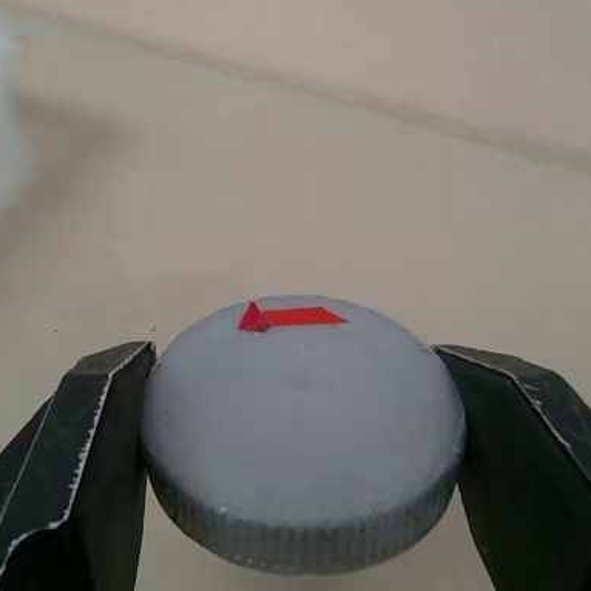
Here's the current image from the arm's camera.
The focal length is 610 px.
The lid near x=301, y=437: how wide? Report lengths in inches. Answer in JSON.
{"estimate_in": 1.7}
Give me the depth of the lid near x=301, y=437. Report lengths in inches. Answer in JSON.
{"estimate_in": 3.1}
